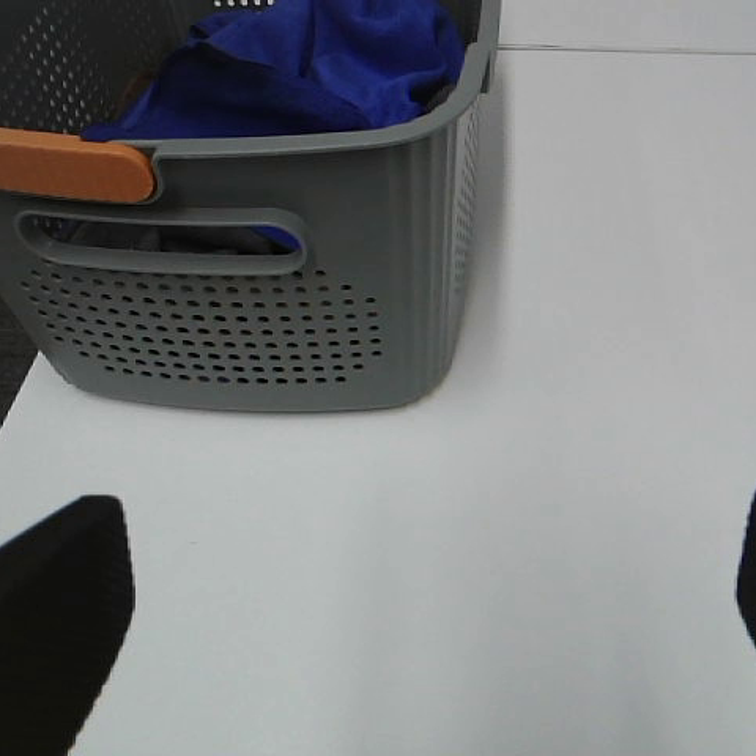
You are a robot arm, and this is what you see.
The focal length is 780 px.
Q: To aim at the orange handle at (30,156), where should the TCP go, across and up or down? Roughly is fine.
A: 15 cm left / 3 cm up
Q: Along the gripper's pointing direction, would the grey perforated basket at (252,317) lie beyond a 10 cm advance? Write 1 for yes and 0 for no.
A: 1
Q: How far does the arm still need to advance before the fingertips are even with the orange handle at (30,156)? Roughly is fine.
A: About 19 cm
